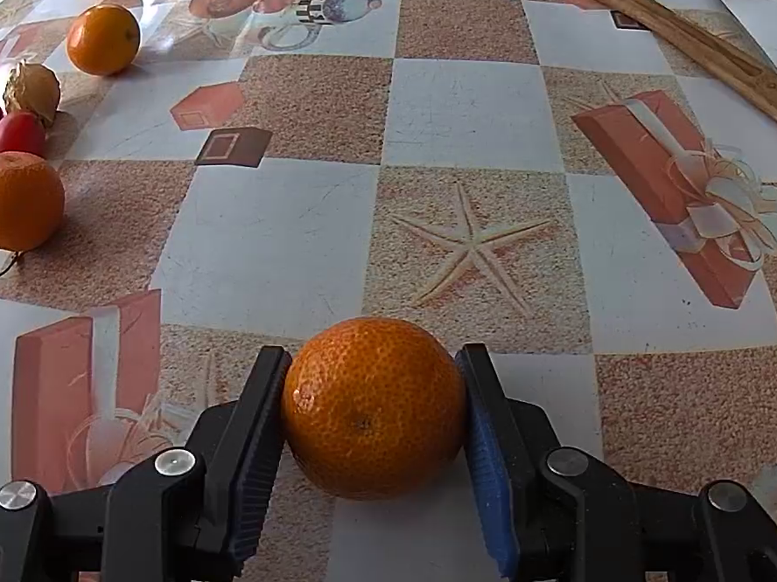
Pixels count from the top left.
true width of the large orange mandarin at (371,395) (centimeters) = 3.5
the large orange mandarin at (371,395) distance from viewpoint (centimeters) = 9.2
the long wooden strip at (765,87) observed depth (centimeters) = 18.0
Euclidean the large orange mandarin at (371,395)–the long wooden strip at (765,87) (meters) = 0.207
